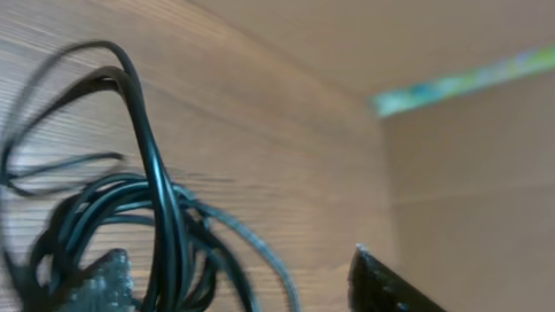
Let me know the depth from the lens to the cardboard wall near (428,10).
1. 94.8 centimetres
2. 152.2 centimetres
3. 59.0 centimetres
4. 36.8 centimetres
3
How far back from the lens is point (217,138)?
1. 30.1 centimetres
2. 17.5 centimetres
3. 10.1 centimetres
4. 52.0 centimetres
4
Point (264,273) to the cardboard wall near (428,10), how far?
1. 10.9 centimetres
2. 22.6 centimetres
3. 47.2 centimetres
3
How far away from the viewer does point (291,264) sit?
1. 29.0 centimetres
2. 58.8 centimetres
2
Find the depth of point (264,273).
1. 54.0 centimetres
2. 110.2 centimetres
1
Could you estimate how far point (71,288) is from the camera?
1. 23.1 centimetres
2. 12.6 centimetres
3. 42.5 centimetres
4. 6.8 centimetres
4
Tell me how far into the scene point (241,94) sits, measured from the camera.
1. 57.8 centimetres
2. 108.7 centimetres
1
